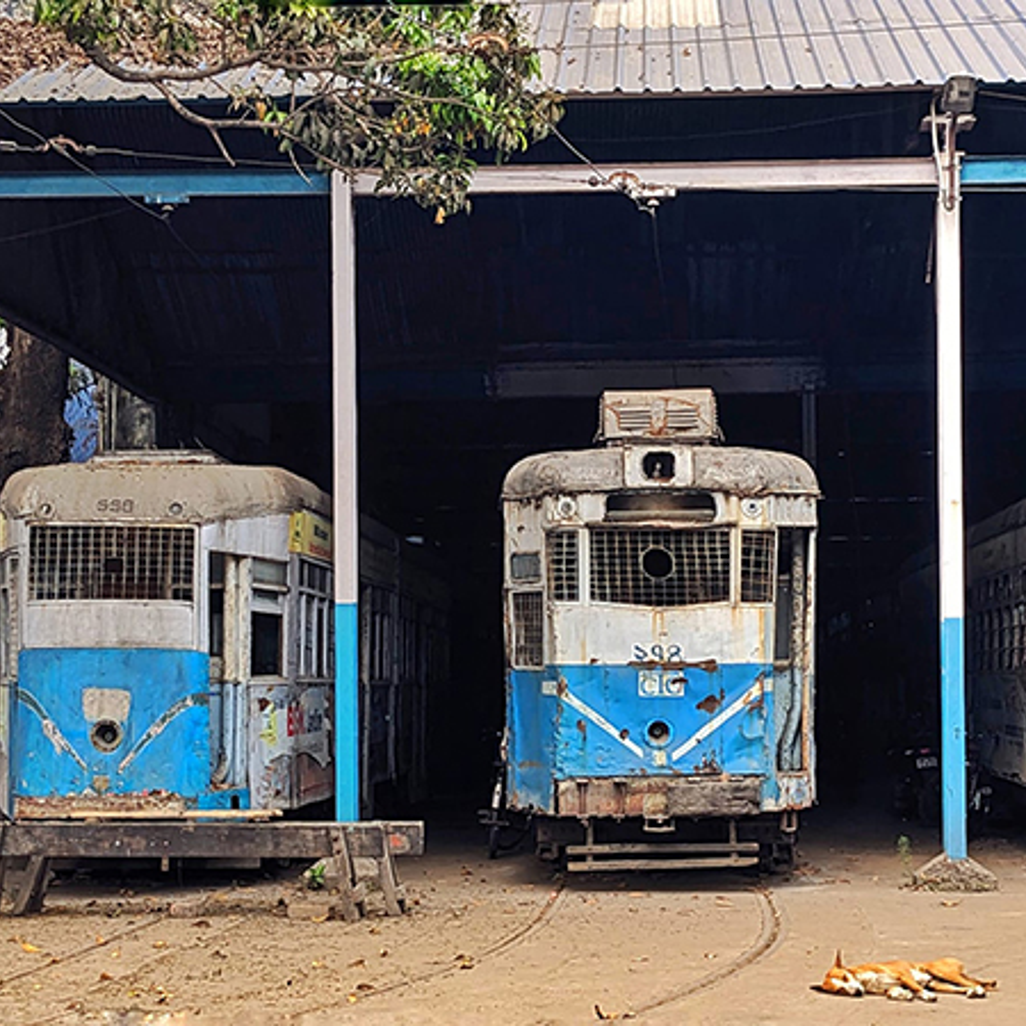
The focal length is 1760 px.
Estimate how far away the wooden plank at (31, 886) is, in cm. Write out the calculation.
Edges: (36, 855), (21, 916)
Real size ≈ 39.9 cm
Size in pixels = √((36 − 21)² + (916 − 855)²) = 63 px
Distance = focal length × real size / size in pixels = 1760 × 39.9 / 63 = 1114.7 cm
